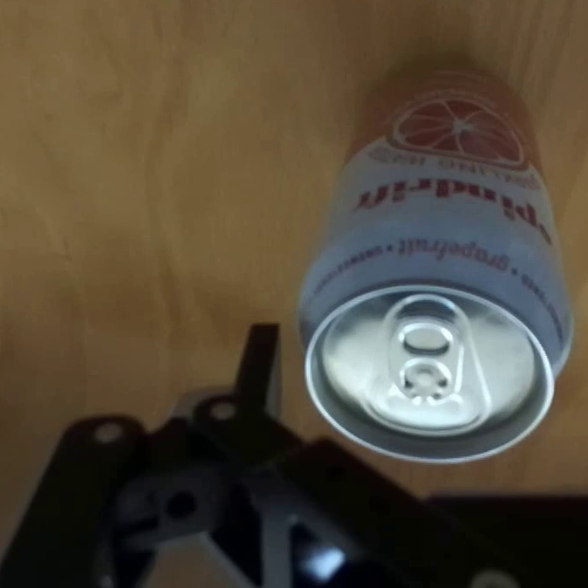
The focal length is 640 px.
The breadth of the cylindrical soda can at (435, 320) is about 6 cm.
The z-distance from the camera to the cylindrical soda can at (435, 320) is 14 cm.
